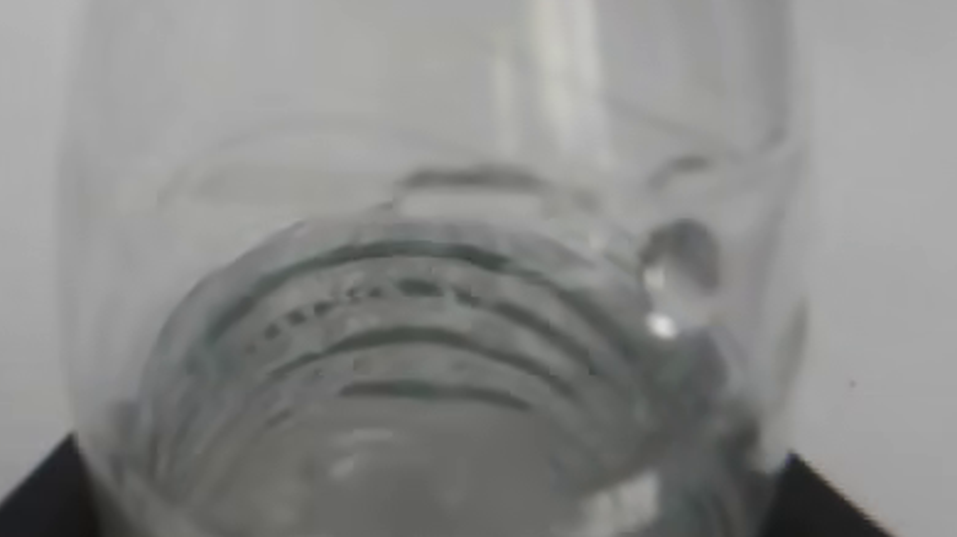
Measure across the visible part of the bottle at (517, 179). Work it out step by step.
Actual span: about 15.7 cm
Opposite edges: (62, 179), (798, 179)
Span in pixels = 798 - 62 = 736 px
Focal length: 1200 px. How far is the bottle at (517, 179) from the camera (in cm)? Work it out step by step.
Distance from the camera = focal length * actual span / span in pixels = 1200 * 15.7 / 736 = 25.6 cm
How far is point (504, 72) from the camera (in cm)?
28.8
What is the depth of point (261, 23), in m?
0.304
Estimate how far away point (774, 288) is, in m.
0.233
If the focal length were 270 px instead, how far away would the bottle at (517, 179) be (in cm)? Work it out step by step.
Distance from the camera = focal length * actual span / span in pixels = 270 * 15.7 / 736 = 5.8 cm
